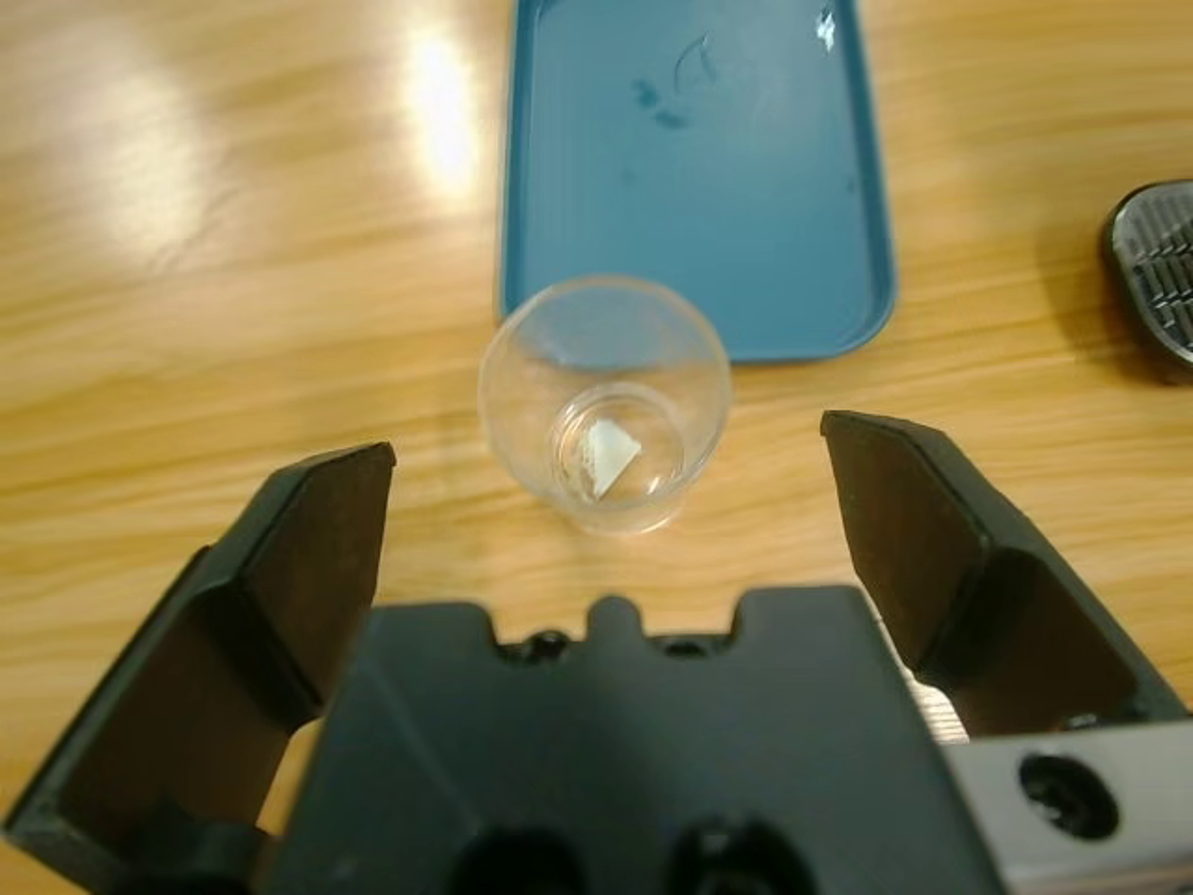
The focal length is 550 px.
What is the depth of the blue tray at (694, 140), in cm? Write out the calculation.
Physical size ≈ 17.1 cm
Edge pixels: (507, 180), (880, 180)
Size in pixels = 880 − 507 = 373 px
Depth = focal length × physical size ÷ size in pixels = 550 × 17.1 ÷ 373 = 25.2 cm
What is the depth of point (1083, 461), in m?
0.221
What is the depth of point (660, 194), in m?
0.261
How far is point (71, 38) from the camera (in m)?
0.323
